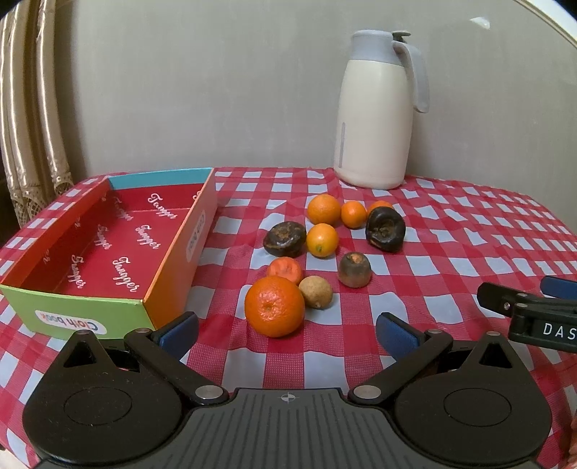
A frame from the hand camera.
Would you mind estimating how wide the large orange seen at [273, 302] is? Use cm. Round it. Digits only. 4
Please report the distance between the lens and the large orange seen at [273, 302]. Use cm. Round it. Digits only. 17
